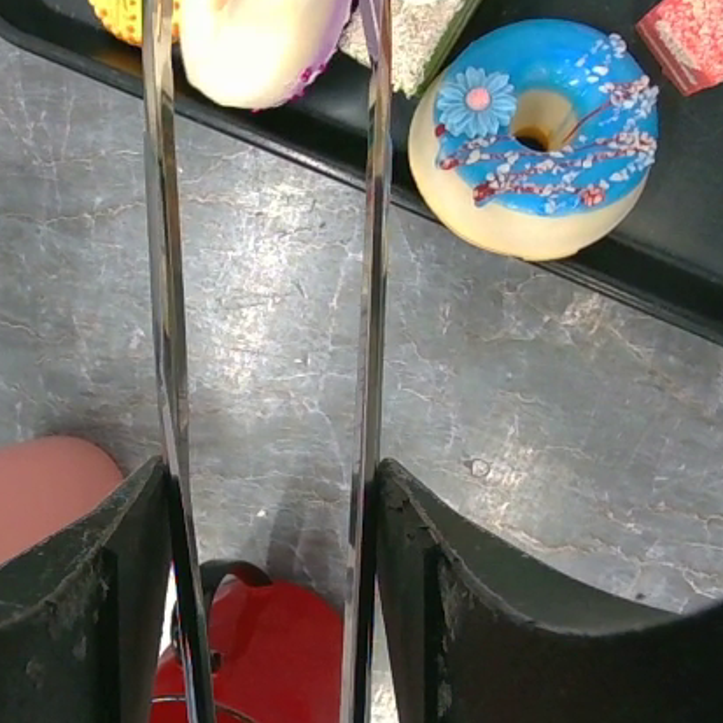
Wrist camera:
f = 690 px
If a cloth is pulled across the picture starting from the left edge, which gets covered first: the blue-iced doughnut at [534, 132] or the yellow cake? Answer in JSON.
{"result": "the yellow cake"}

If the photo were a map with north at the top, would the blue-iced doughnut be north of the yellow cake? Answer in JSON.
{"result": "no"}

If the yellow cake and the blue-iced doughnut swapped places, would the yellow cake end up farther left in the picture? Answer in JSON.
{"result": "no"}

